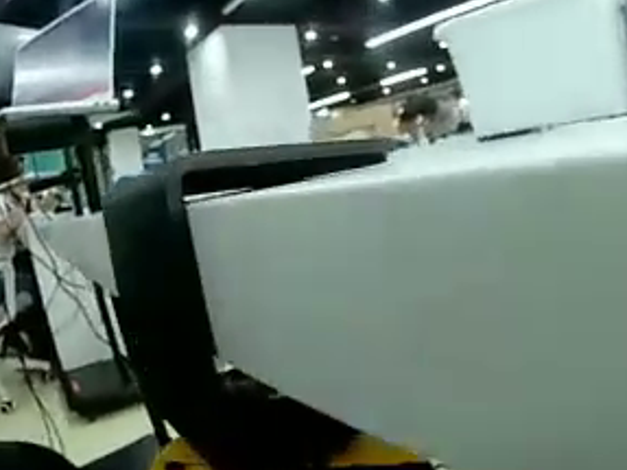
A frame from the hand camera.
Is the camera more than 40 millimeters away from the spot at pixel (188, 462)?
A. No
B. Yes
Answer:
B
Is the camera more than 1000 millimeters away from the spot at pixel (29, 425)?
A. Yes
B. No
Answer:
A
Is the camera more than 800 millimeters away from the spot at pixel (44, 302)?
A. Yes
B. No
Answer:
A
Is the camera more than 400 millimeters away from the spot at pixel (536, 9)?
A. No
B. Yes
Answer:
B
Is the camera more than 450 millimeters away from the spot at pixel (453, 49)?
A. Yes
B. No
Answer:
A
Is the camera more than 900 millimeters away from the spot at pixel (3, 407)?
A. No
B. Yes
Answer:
B
